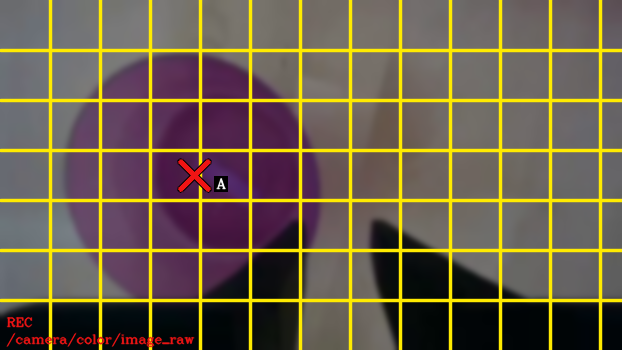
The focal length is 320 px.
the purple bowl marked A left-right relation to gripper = left
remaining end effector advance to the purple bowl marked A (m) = 0.08
